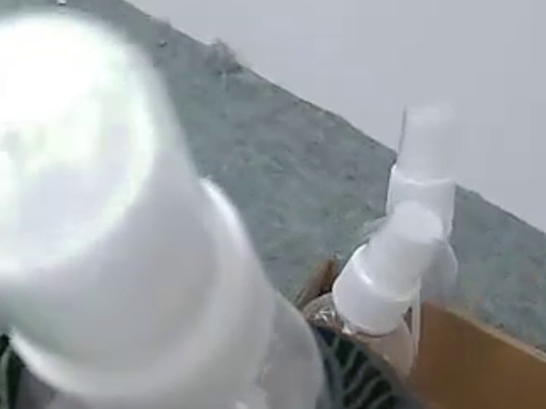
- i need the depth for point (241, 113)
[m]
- 0.502 m
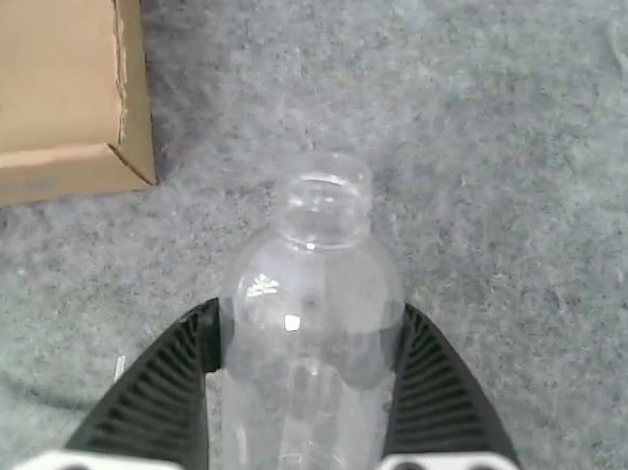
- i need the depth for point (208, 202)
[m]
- 0.213 m
